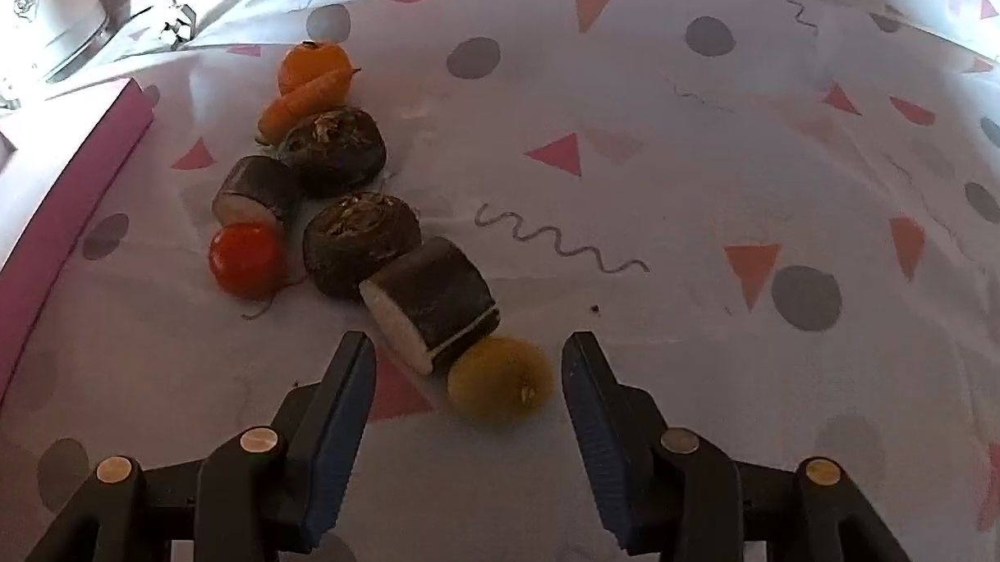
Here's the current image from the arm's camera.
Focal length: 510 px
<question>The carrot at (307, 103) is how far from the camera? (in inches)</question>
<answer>It's roughly 8.7 inches from the lens.</answer>
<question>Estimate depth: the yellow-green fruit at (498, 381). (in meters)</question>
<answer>About 0.129 meters from the camera.</answer>
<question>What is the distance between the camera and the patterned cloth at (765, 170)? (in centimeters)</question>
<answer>Looks like 19.6 centimeters.</answer>
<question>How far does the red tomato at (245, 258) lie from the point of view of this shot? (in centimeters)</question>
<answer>About 16.4 centimeters from the camera.</answer>
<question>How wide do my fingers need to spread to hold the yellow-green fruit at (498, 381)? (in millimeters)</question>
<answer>Somewhere near 29 millimeters.</answer>
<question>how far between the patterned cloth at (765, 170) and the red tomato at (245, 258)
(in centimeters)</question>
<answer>Somewhere around 21.5 centimeters.</answer>
